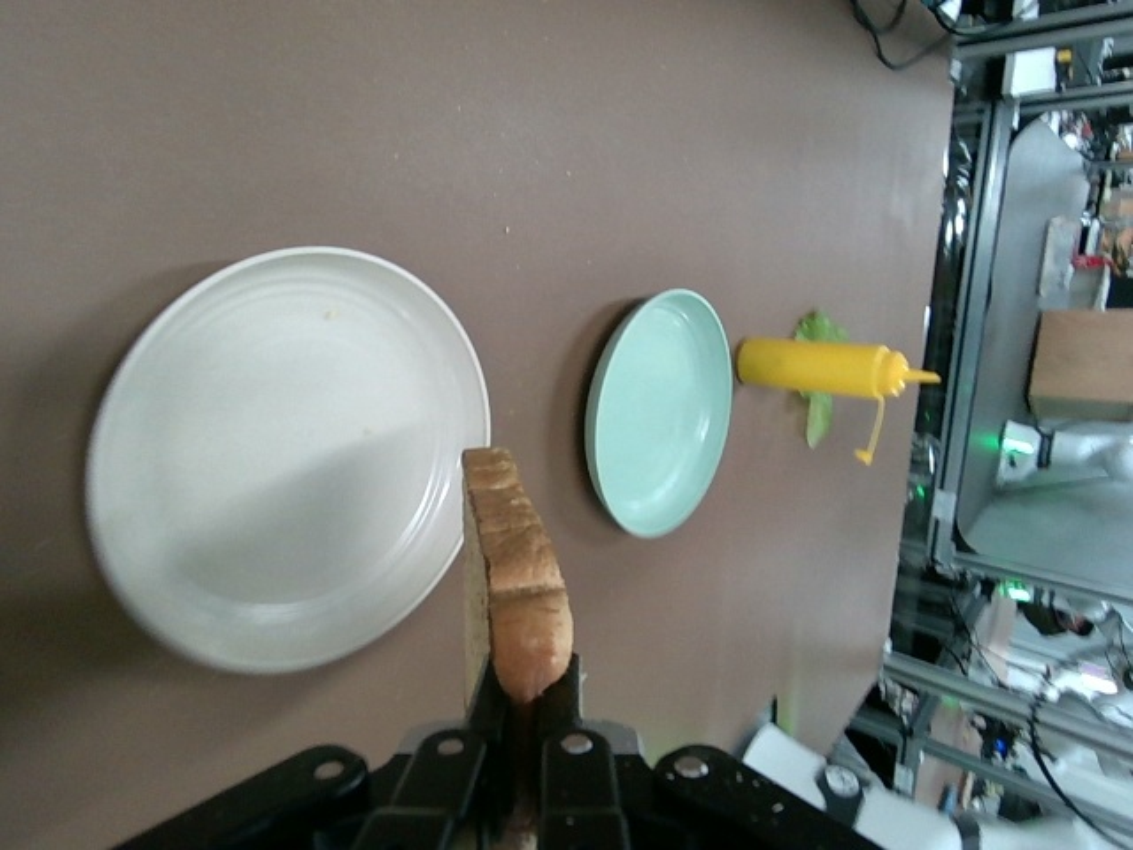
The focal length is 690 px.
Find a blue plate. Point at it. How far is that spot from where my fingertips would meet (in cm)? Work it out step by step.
Where the fingertips would meet: at (529, 692), depth ≈ 16.4 cm
Blue plate: at (659, 408), depth ≈ 59.0 cm
Ahead = object depth − fingertip depth = 59.0 − 16.4 = 42.6 cm
Right of the fingertips ≈ 8.5 cm
Down from the fingertips ≈ -8.3 cm
Total distance = √(ahead² + right² + down²) = √(42.6² + 8.5² + (-8.3)²) = 44.2 cm
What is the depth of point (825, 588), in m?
1.07
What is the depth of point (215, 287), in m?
0.29
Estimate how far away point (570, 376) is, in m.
0.50
